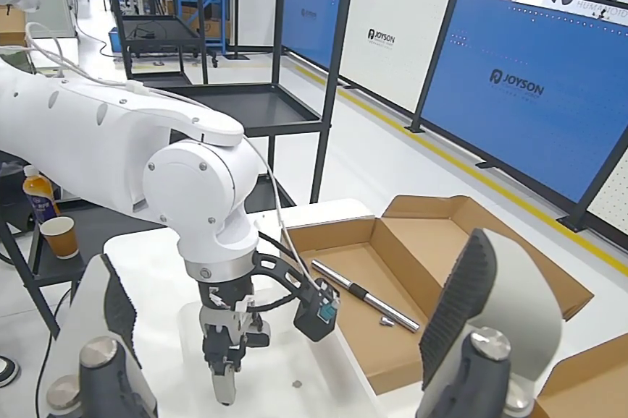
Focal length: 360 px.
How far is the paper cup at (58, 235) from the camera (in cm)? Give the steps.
Actual span: about 9.7 cm
Endpoints: (55, 217), (62, 258)
Apparent span = sqrt((62 - 55)^2 + (258 - 217)^2) = 42 px
Distance from the camera = focal length * actual span / apparent span = 360 * 9.7 / 42 = 83.1 cm
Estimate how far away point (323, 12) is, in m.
3.00
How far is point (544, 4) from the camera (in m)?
1.81
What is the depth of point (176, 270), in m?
0.61
